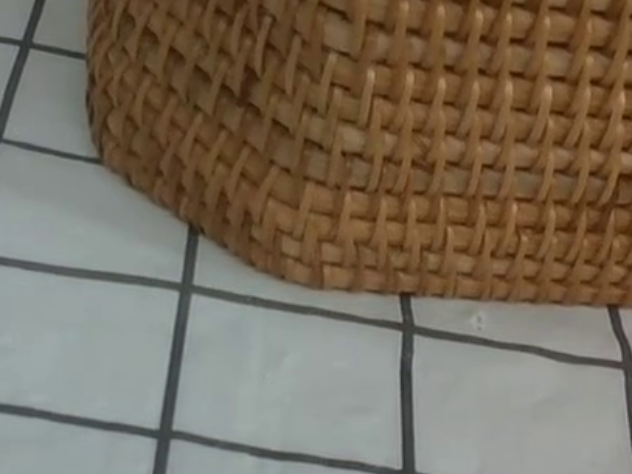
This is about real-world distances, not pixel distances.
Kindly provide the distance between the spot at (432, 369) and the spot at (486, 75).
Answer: 6.1 centimeters.
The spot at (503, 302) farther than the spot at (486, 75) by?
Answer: 4.2 centimeters.
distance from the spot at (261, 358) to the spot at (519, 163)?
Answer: 6.3 centimeters.
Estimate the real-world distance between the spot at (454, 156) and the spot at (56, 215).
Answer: 8.4 centimeters.
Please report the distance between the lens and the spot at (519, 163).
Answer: 28.0 centimeters.
